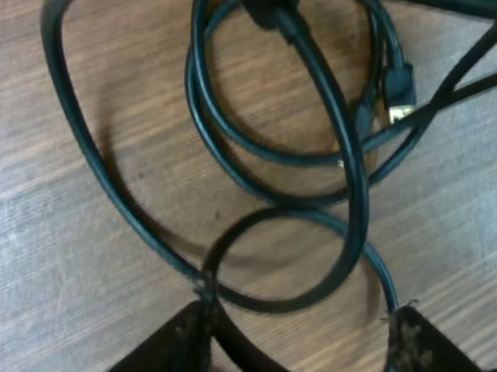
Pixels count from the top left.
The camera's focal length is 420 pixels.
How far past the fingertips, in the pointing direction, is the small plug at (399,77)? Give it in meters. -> It's 0.130 m.
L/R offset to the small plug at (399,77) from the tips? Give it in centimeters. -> Something like 4.4 cm to the right.
